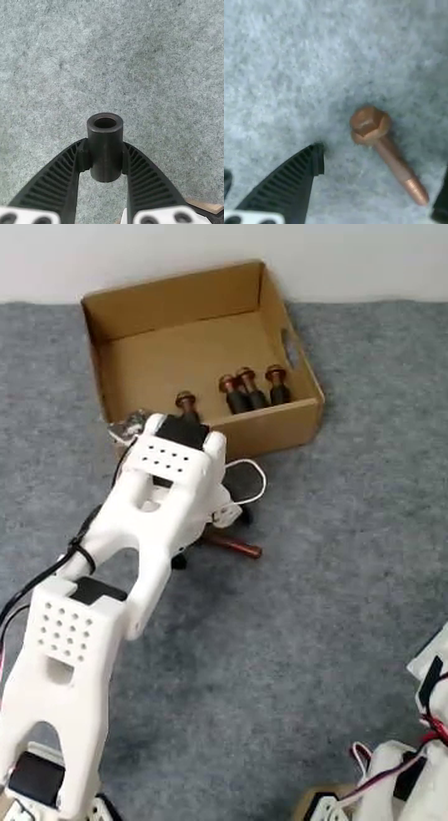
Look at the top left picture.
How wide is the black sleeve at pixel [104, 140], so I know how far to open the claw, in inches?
The black sleeve at pixel [104, 140]: about 0.8 in.
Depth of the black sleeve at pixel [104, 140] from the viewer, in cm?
The black sleeve at pixel [104, 140] sits about 11.1 cm away.
